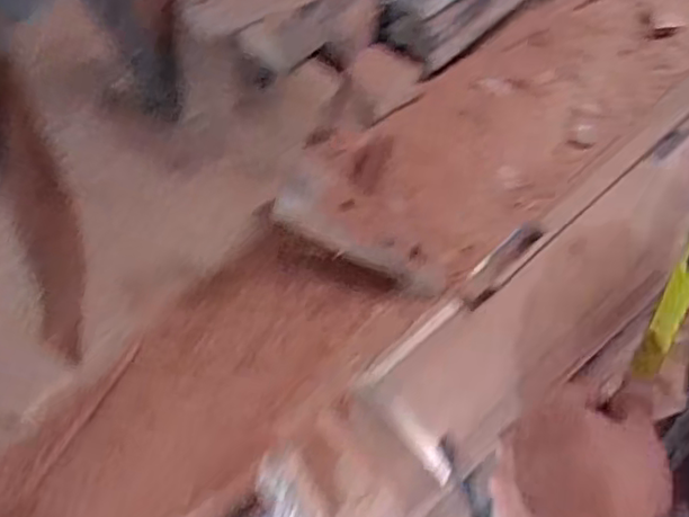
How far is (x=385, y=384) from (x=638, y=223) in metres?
0.214

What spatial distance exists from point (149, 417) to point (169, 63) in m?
0.523

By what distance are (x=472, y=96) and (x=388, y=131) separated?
0.229 m

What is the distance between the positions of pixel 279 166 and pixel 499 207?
42.5cm

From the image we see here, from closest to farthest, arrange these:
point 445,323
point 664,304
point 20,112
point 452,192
1. point 664,304
2. point 445,323
3. point 20,112
4. point 452,192

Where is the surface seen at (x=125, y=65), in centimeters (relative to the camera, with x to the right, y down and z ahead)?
(-32.3, -28.6, 108.6)

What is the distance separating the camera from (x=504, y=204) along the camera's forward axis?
4.459ft

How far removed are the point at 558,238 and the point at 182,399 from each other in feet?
2.203

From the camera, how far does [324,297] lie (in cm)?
112.0

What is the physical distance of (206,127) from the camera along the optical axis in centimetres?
116.1

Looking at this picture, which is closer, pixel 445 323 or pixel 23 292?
pixel 445 323

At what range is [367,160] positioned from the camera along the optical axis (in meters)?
1.204

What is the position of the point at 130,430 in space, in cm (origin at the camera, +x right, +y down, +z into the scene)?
(-29.8, 23.9, 103.3)

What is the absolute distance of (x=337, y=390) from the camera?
43.49 inches

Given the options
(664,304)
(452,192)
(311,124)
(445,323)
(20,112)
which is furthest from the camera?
(452,192)

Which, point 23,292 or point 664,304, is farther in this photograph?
point 23,292

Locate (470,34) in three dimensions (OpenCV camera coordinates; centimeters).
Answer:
(23.7, -42.2, 136.3)

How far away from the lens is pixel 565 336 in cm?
50.6

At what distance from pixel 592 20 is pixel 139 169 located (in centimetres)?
96.0

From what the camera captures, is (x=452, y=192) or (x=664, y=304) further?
(x=452, y=192)

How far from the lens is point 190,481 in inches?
40.52

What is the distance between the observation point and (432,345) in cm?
51.6

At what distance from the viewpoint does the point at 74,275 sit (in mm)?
1137
